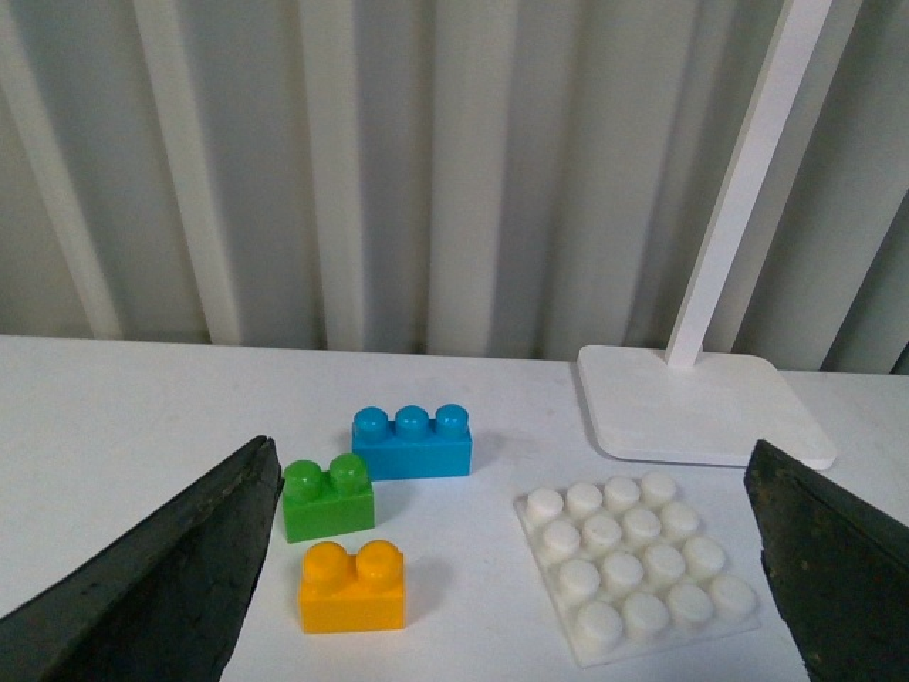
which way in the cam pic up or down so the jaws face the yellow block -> down
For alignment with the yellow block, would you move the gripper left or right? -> left
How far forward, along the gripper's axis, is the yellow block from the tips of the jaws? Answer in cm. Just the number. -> 14.2
